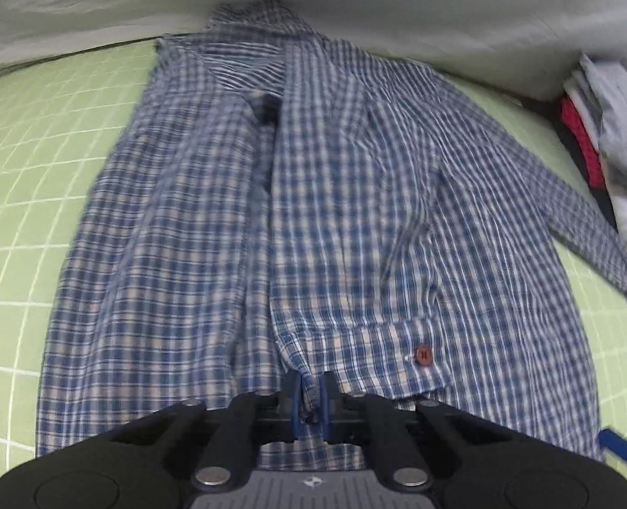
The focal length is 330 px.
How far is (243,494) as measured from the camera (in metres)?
0.048

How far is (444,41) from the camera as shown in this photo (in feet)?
1.367

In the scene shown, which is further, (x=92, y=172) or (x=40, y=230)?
(x=92, y=172)

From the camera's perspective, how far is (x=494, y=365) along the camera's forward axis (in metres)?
0.194

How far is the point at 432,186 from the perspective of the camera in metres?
0.254

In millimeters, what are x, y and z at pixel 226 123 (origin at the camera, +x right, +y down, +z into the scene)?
(-67, -103, 236)

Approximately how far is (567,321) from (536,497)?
0.261 meters

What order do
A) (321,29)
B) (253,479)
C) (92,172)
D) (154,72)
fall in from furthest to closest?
(321,29) > (154,72) > (92,172) > (253,479)

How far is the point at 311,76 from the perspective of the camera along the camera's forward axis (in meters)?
0.298

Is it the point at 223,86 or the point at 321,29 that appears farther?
the point at 321,29

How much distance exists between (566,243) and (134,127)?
1.462 ft

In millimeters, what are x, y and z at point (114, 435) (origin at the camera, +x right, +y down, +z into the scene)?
(-51, 44, 62)

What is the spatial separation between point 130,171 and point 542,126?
2.126 ft

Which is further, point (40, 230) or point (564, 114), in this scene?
point (564, 114)

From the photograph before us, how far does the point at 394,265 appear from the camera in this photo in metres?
0.209

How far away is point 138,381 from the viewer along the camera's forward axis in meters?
0.145

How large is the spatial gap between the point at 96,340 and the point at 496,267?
0.914 feet

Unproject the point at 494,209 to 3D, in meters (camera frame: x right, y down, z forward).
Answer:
(0.172, -0.047, 0.280)

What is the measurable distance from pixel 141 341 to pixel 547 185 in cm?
44.9

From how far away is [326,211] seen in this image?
0.212 metres

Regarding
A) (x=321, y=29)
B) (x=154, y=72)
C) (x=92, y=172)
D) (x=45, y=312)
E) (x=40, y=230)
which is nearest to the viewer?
(x=45, y=312)

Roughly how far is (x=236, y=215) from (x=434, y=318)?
0.464 feet

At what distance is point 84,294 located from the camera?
0.546ft
